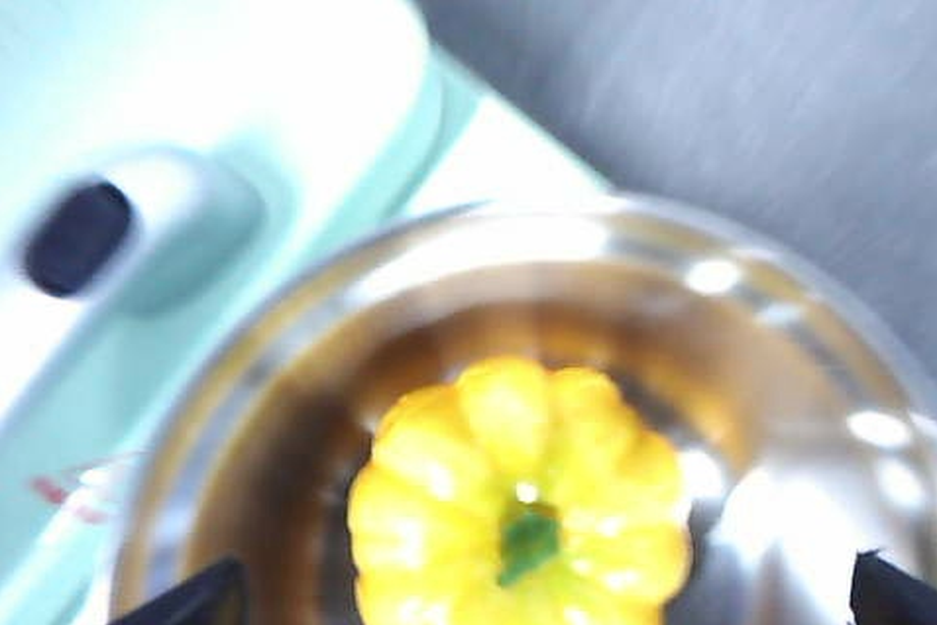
Give the depth of the steel bowl near (x=804, y=423) relative to the camera. Round it. Reply in plain English.

It's roughly 17 cm from the lens.

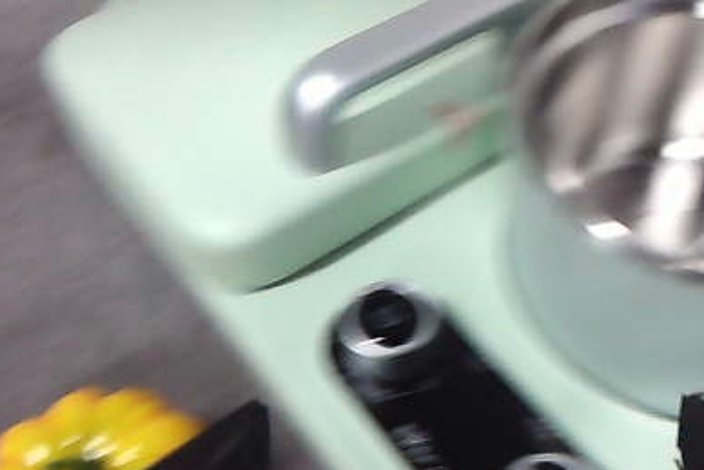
Give the depth of the lid near (x=169, y=82) relative to the camera. Round it. Reply in plain English.

It's roughly 35 cm from the lens.

